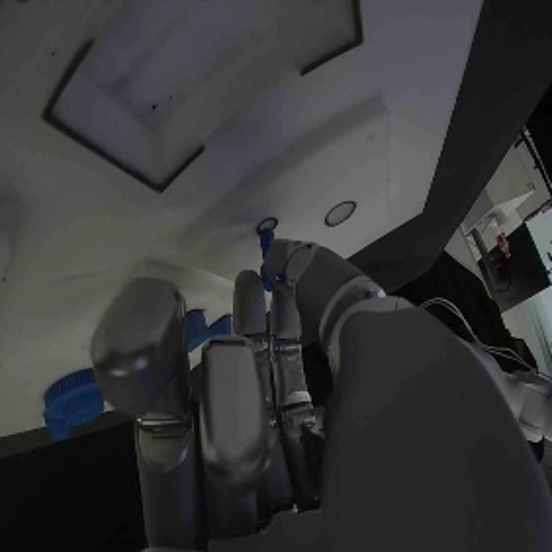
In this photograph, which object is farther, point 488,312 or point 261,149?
point 488,312

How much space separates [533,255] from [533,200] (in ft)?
4.36

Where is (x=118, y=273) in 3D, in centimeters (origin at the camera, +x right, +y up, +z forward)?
(-7.8, 0.4, 12.4)

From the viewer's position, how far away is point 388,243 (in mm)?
286

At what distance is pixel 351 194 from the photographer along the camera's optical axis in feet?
0.52

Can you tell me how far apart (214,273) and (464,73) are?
0.556 feet

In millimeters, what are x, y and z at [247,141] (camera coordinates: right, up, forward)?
(-12, 42, 102)

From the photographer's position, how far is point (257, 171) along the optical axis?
11.5 cm

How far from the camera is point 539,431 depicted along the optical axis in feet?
0.95

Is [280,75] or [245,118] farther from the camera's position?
[245,118]

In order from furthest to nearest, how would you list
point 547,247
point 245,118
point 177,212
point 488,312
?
point 547,247
point 488,312
point 177,212
point 245,118

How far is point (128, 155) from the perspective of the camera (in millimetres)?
64

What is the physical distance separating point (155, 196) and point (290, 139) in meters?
0.06

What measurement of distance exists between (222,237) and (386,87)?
0.10 meters

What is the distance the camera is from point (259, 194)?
0.12 metres

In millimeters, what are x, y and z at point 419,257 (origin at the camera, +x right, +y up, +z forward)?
(251, 35, 424)

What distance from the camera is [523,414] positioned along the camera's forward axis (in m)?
0.31

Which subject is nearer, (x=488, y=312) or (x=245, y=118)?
(x=245, y=118)

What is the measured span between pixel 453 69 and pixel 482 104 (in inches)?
2.07

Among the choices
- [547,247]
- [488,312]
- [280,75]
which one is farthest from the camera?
[547,247]

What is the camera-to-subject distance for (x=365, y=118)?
0.369 feet

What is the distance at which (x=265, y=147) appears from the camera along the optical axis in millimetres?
107

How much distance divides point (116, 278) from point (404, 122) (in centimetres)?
16.0
